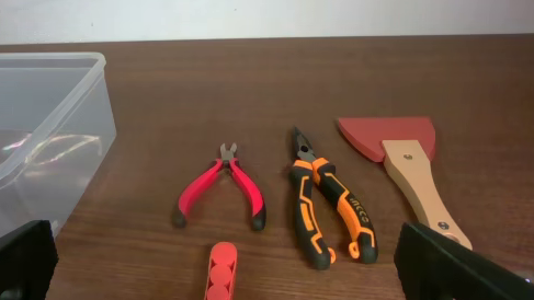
Question: Passing an item from the spot of the thin orange bar to the spot of the red blade, which image direction does it move: right or left?
Answer: Right

Question: Is this statement false or true: the red blade is not to the left of the thin orange bar?
Answer: True

Question: Turn the image a quarter turn anticlockwise: which of the thin orange bar or the red blade is then nearer the right-hand edge?
Answer: The thin orange bar

